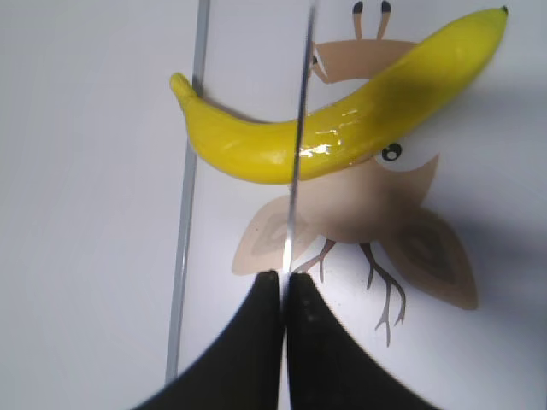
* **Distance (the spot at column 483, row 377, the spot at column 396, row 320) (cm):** 5.2
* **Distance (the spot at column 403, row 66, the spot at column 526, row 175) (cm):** 8.7
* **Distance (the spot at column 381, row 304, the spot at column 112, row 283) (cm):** 18.0
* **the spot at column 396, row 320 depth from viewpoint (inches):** 9.3
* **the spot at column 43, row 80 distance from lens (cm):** 30.8
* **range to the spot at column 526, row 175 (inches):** 8.7
